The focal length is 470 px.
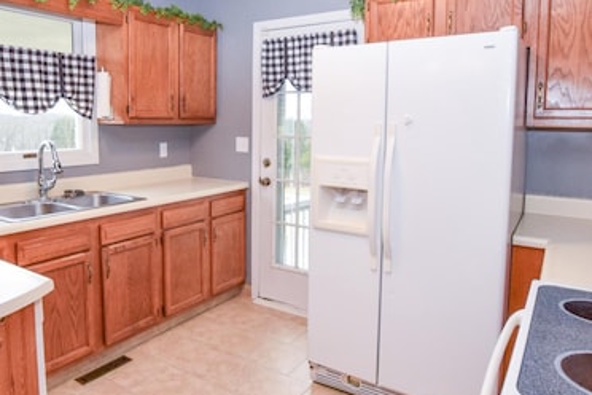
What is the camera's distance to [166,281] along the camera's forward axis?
9.97 feet

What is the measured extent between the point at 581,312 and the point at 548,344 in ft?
0.89

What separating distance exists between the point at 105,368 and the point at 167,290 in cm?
58

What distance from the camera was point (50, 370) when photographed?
236 centimetres

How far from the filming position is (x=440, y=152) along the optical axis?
85.2 inches

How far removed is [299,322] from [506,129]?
1991mm

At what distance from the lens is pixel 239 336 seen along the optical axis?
3.13 meters

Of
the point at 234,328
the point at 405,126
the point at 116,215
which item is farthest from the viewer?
the point at 234,328

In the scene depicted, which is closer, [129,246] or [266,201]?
[129,246]

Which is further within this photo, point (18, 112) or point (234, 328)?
point (234, 328)

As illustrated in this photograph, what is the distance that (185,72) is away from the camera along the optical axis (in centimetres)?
338

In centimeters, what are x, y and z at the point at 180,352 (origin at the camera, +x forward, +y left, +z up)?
(289, 72, -94)

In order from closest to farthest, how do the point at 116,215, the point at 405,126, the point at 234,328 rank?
the point at 405,126, the point at 116,215, the point at 234,328

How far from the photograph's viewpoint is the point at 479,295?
85.4 inches

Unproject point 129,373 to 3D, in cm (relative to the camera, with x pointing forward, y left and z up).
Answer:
(265, 94, -98)

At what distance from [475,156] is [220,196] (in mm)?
1884

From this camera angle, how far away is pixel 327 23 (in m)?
3.23

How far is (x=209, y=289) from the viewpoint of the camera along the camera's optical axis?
11.2 ft

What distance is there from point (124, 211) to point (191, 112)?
1.12 metres

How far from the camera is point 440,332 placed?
2274mm

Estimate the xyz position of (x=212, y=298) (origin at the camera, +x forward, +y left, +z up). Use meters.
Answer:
(3.53, 0.64, -0.74)

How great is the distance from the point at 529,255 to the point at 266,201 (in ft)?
6.24

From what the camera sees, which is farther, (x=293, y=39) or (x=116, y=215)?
(x=293, y=39)
